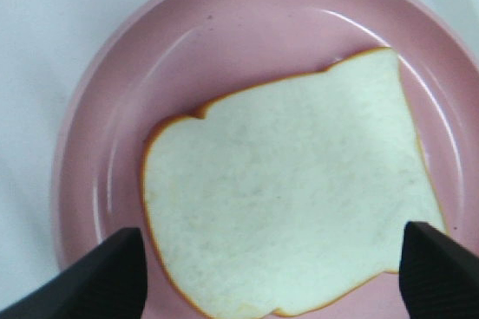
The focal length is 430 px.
the plate at pixel 244,24 camera distance: 20.1 cm.
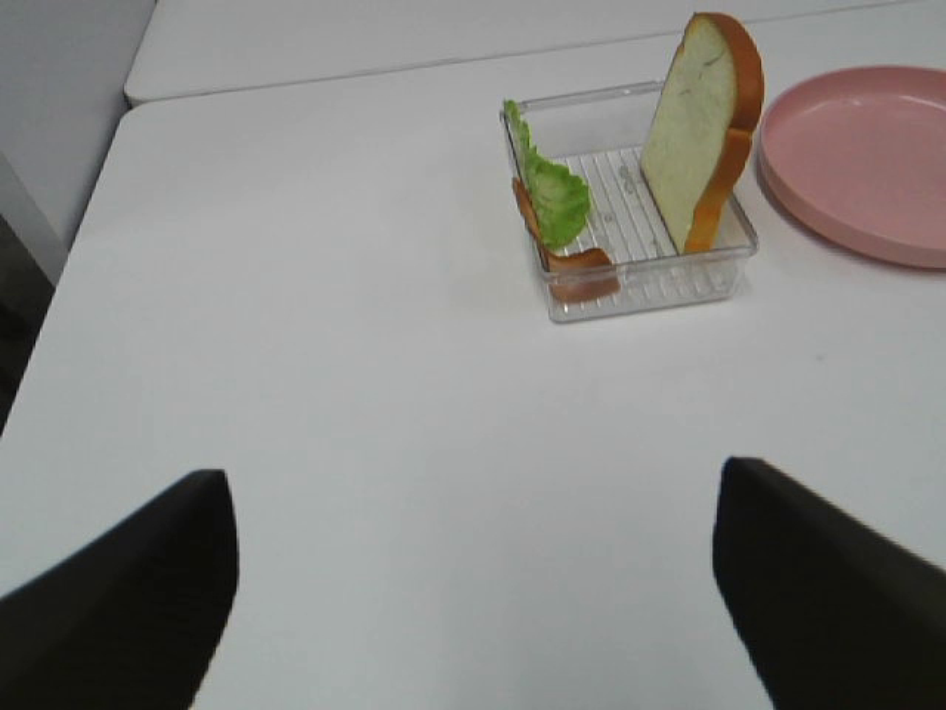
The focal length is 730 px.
the orange crust at pixel 750,82 camera distance: 41.4 cm.
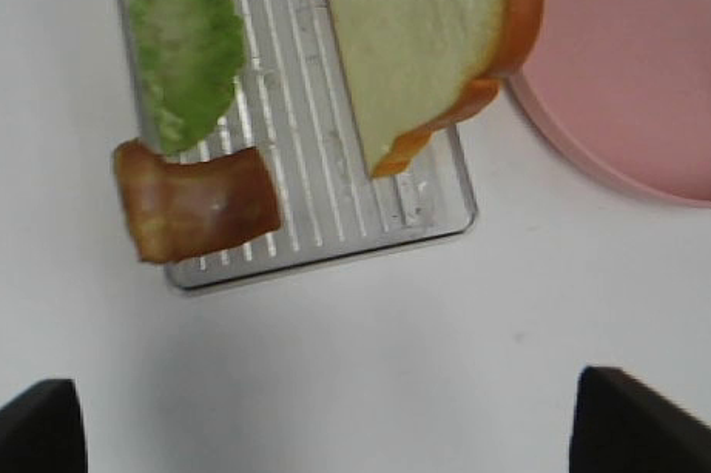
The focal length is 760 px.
the plate at pixel 671,74 camera distance: 41.2 cm.
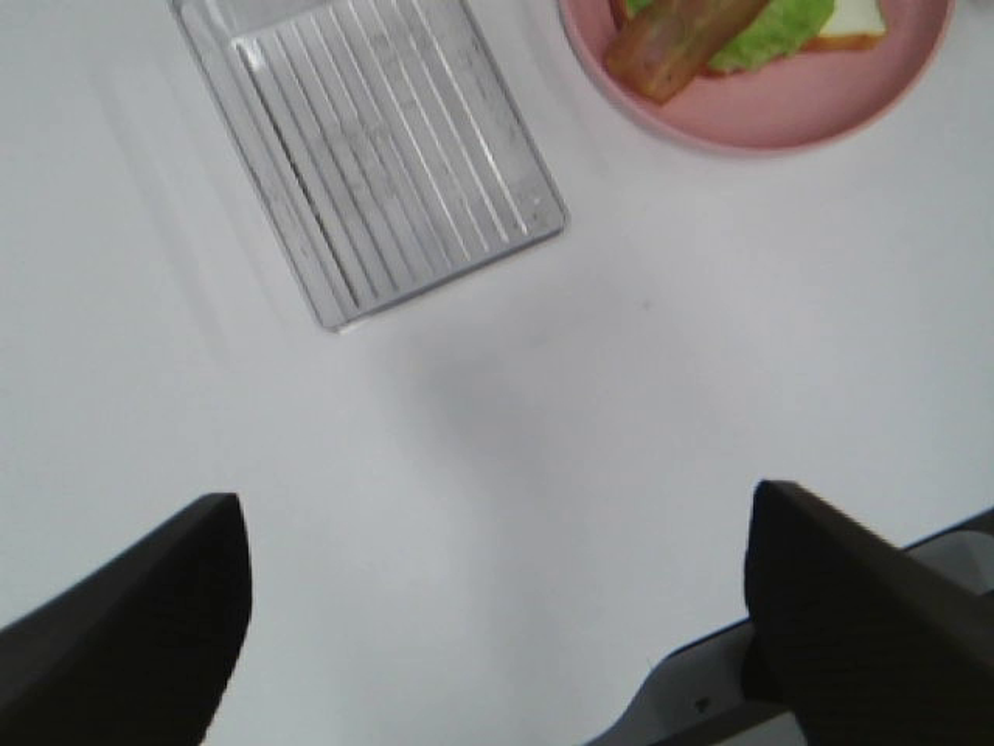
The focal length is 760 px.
the plate at pixel 809,100 camera distance: 41.8 cm.
